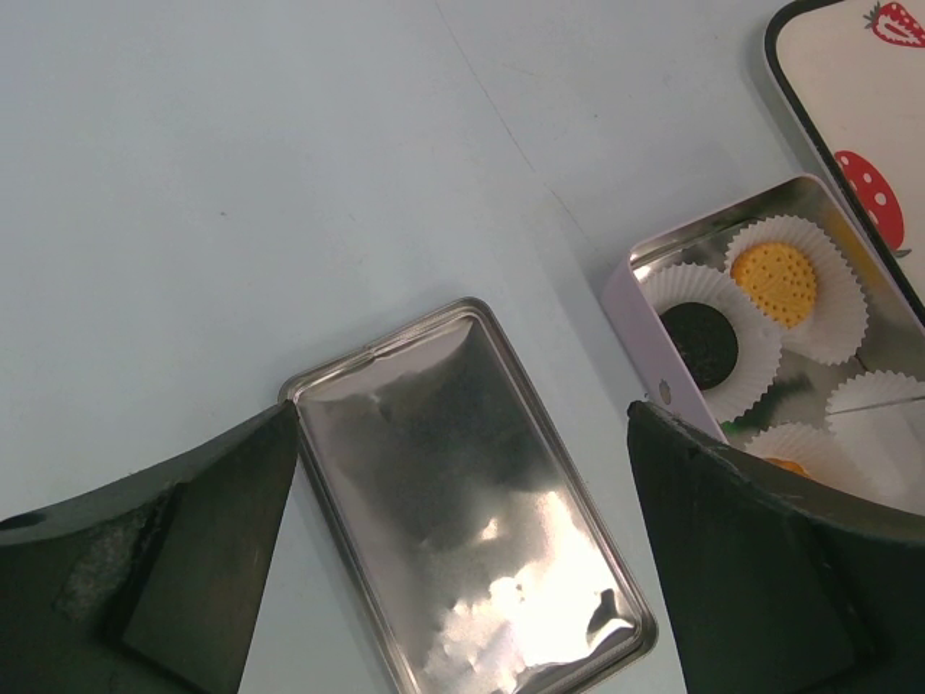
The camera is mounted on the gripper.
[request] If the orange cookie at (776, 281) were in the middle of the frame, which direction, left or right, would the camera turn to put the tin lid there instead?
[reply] left
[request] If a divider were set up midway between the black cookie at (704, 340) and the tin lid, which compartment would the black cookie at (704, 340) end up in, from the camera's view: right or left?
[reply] right
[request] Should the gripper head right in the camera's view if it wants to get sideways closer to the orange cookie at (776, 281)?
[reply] yes
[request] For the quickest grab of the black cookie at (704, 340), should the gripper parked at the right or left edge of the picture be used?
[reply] right
